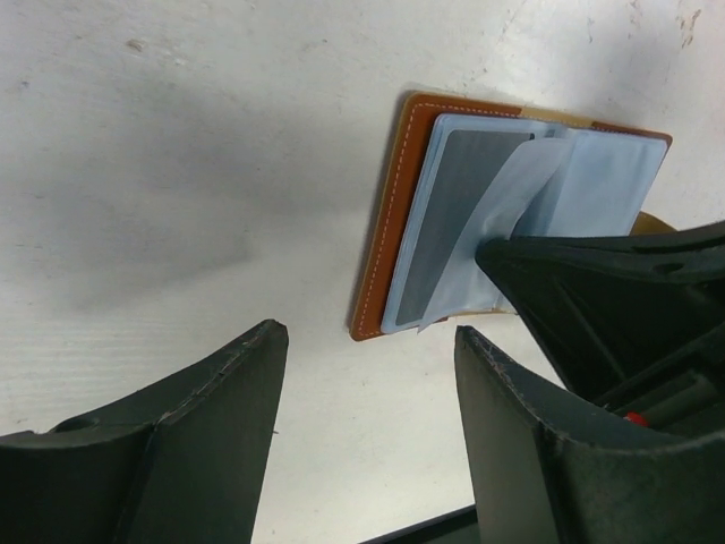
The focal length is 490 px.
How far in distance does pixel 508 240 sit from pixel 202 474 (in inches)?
6.52

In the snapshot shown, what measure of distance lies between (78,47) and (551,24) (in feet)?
0.519

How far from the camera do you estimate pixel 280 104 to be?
0.150 m

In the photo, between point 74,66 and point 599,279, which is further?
point 599,279

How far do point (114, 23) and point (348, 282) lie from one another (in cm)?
11.7

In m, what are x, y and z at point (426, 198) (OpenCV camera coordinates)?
(0.025, -0.028, 0.188)

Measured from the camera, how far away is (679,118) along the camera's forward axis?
254 millimetres

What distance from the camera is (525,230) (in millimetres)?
225

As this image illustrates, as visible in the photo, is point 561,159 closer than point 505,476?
No

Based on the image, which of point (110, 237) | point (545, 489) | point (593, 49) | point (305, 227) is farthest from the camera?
point (593, 49)

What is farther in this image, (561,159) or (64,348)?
(561,159)

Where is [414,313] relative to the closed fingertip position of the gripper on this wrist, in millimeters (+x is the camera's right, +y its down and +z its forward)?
(22, 0, 73)

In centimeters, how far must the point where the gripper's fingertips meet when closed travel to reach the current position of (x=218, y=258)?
5.8

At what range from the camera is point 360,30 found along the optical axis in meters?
0.150

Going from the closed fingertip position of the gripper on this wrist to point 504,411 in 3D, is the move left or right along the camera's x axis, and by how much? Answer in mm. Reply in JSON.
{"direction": "right", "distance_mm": 23}

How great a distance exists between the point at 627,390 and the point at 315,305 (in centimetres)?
12.2

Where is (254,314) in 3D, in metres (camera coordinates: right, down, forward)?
(-0.041, 0.016, 0.187)

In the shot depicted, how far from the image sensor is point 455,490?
36.0 centimetres

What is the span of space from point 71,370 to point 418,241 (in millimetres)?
131

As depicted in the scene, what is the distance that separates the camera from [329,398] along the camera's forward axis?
9.20 inches

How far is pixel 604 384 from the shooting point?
0.188m

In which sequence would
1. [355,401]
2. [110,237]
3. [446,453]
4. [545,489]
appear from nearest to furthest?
[545,489] → [110,237] → [355,401] → [446,453]

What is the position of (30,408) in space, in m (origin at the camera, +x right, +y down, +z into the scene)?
(-0.108, 0.045, 0.163)

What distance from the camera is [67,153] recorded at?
13.0 centimetres

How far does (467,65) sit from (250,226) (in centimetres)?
9.6

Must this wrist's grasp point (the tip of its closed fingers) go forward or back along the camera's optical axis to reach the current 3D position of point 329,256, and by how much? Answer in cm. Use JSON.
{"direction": "forward", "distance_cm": 4.0}

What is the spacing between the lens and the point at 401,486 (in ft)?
1.035
